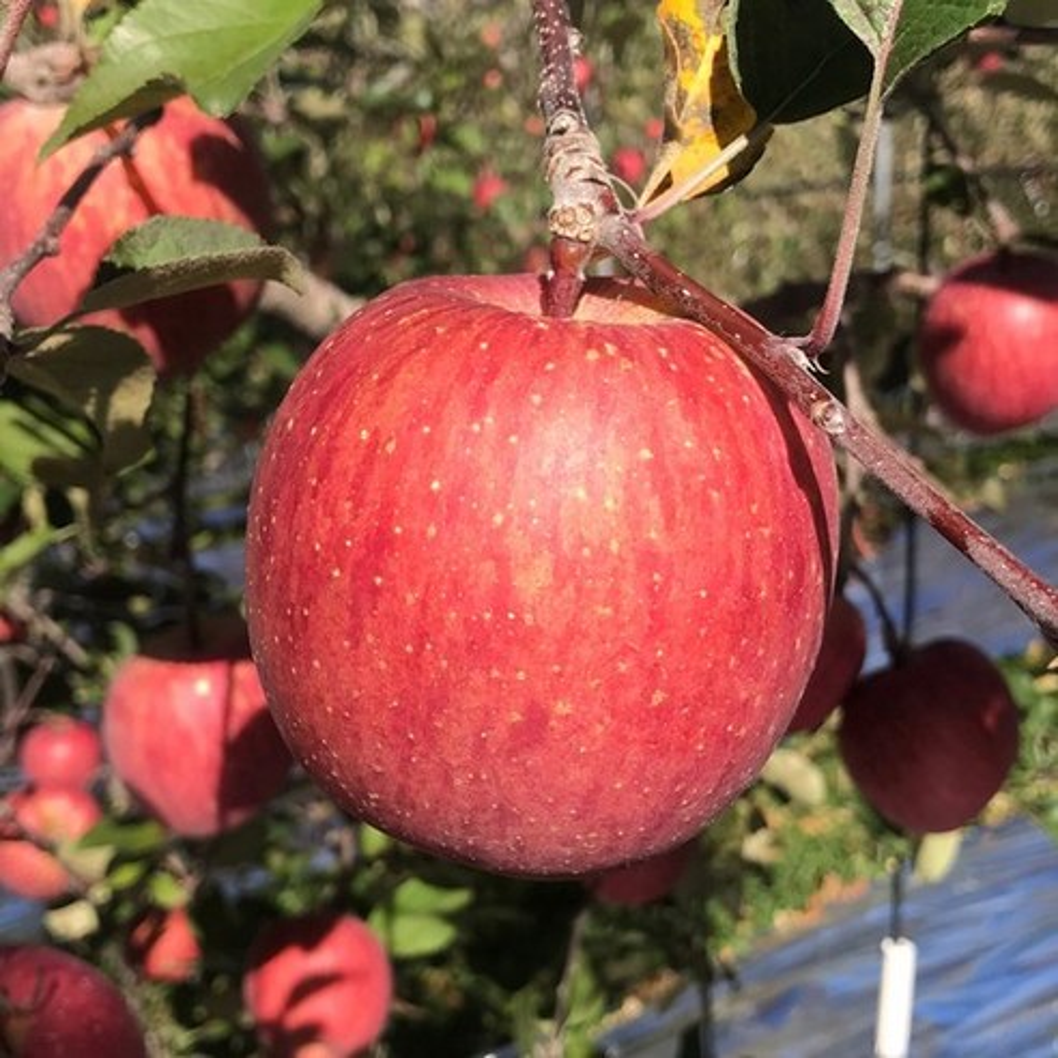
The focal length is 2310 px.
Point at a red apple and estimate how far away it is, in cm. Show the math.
Position in the image: (536, 573)
Endpoints: (385, 297), (682, 839)
Size in the image = sqrt((682 - 385)**2 + (839 - 297)**2) = 618 px
Actual size ~ 9.0 cm
Depth = focal length * actual size / size in the image = 2310 * 9.0 / 618 = 33.6 cm
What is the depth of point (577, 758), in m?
0.339
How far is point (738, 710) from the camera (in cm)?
34.4
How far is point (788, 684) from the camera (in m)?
0.352
